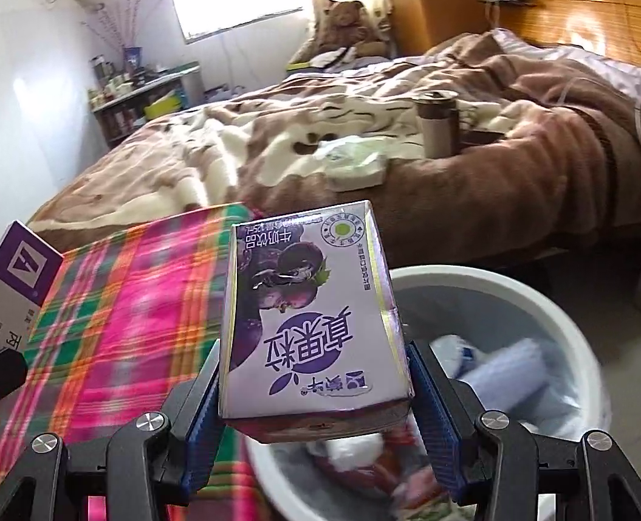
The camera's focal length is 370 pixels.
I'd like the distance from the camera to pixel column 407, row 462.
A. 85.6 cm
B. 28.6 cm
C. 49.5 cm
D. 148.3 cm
B
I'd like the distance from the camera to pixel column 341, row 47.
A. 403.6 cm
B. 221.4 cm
B
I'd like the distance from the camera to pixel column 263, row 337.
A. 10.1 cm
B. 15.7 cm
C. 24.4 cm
A
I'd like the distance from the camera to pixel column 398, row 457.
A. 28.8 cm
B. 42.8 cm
A
